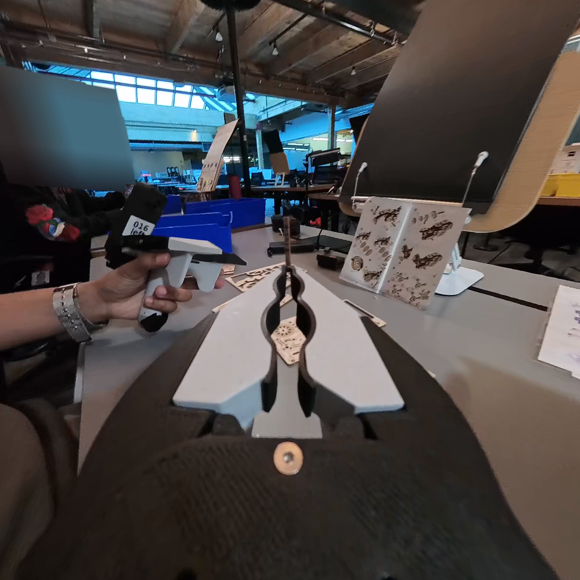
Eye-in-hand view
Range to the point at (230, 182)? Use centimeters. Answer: I'd say 122.6cm.
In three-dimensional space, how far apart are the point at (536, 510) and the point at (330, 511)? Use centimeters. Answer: Somewhere around 22.1cm.
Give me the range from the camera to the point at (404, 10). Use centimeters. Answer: 283.2cm.
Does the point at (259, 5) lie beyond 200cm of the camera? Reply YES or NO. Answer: YES
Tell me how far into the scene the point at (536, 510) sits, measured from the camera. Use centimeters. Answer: Around 16.0cm.
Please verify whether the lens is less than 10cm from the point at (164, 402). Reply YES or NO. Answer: YES
